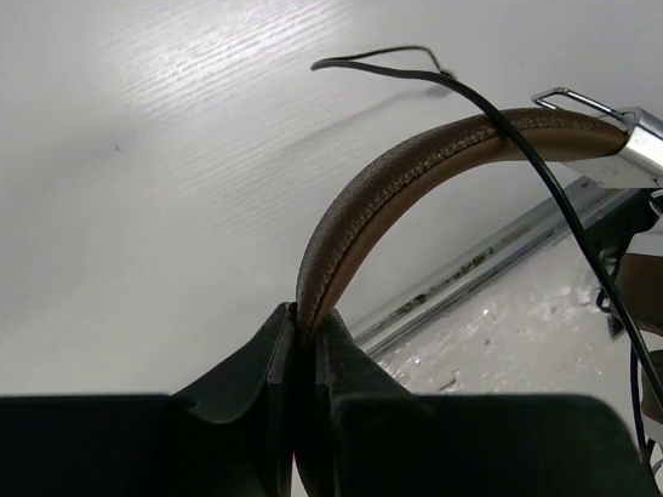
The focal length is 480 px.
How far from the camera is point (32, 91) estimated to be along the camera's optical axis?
293 millimetres

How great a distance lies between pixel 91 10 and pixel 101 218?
0.133 metres

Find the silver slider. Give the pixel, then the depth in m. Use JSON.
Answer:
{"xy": [653, 147], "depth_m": 0.131}

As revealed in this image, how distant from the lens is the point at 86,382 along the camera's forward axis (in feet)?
1.003

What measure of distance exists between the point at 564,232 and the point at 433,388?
0.580 feet

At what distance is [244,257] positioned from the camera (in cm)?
33.5

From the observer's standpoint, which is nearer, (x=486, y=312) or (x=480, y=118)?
(x=480, y=118)

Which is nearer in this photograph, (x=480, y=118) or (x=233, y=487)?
(x=233, y=487)

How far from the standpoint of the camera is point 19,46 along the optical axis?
291 millimetres

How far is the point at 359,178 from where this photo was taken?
0.438 ft

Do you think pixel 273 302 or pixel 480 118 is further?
pixel 273 302

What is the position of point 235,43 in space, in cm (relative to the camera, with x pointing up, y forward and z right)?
(14.2, 33.0, -6.6)

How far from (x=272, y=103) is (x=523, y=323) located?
272 millimetres

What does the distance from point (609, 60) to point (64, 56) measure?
0.438 meters

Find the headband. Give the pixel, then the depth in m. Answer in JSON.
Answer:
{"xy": [421, 171], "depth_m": 0.119}

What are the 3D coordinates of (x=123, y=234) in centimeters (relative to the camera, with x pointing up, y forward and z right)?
(0.9, 31.1, -13.7)

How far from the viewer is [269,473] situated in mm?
74

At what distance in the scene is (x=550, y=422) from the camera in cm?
3.2

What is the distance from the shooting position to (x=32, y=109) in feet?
0.963

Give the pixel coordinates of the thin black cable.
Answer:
[537, 163]
